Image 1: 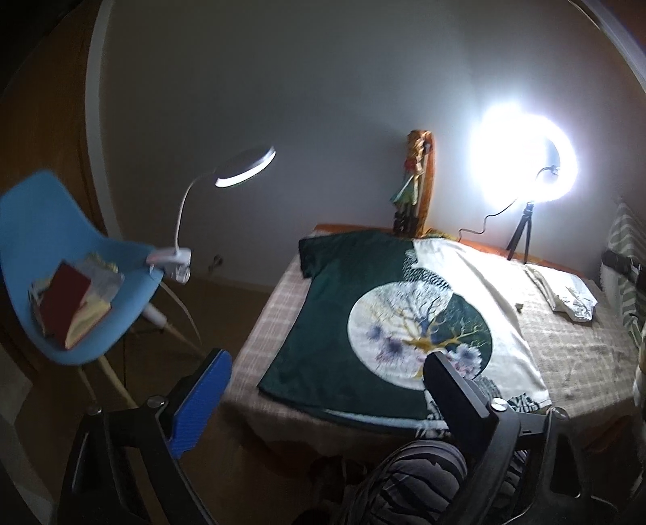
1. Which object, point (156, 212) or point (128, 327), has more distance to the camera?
point (156, 212)
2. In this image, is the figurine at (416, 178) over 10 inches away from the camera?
yes
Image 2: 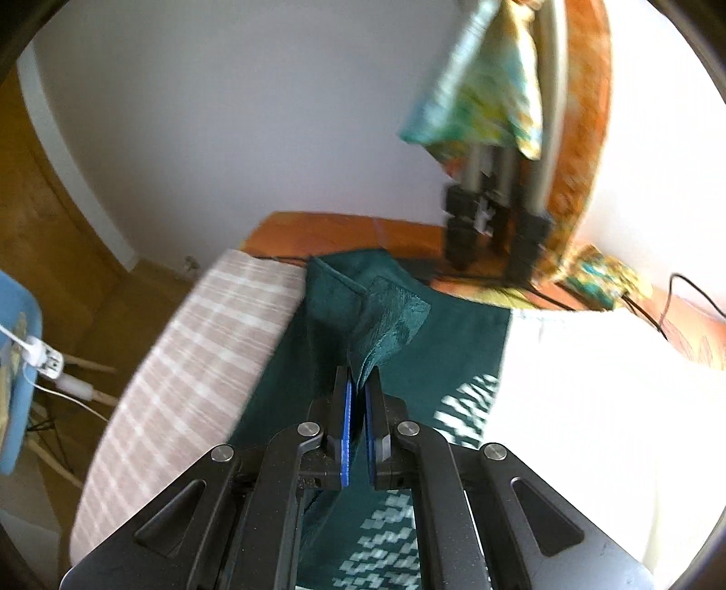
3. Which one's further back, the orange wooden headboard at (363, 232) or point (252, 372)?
the orange wooden headboard at (363, 232)
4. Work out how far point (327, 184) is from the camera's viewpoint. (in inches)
13.4 inches
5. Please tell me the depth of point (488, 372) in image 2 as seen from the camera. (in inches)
6.9 inches
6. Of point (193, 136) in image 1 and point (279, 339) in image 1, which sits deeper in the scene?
point (193, 136) in image 1
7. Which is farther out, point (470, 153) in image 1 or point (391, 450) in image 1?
point (470, 153) in image 1
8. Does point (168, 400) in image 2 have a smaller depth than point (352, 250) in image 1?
yes
